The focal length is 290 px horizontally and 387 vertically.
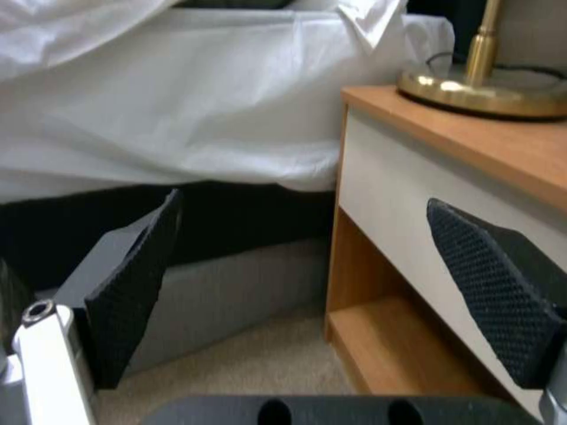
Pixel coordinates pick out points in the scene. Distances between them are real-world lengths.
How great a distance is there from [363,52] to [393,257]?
26.8cm

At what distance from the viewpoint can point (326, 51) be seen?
477 mm

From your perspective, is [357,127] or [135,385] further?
[135,385]

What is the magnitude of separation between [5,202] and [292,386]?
53.8 cm

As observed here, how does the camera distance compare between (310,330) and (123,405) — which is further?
(310,330)

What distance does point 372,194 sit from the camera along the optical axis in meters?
0.43

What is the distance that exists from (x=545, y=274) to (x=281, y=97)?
1.420 ft

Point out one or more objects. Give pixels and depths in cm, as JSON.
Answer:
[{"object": "wooden nightstand", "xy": [424, 172], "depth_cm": 32.2}]

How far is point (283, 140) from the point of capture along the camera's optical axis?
0.50 meters

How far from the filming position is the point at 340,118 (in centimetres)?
51.9

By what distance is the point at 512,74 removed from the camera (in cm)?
39.0

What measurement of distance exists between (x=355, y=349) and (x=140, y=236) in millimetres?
554

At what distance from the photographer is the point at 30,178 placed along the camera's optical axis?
40.7 centimetres

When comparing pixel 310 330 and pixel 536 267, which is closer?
pixel 536 267

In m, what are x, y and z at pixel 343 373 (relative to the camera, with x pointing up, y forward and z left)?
(-0.258, 0.611, -0.124)

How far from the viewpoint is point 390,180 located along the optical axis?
0.38m

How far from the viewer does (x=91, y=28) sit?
362 mm

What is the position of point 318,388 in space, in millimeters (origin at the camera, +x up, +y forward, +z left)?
(-272, 590, -68)
